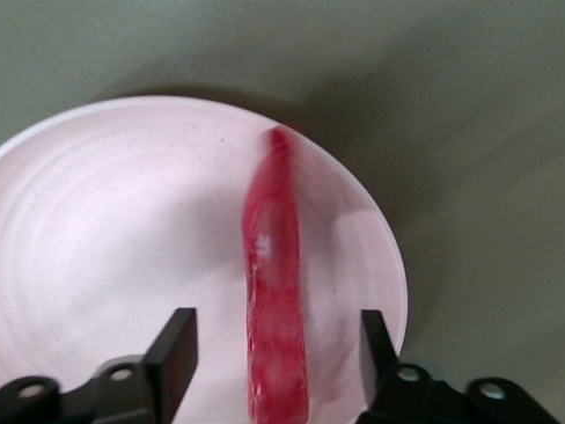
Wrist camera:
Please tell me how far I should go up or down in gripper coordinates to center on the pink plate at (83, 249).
up by 2.0cm
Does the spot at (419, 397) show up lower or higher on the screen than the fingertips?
lower
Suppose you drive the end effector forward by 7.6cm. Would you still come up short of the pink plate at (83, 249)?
no
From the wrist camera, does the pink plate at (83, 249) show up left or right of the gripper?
left
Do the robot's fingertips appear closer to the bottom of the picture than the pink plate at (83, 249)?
yes
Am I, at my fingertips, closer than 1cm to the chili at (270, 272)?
no
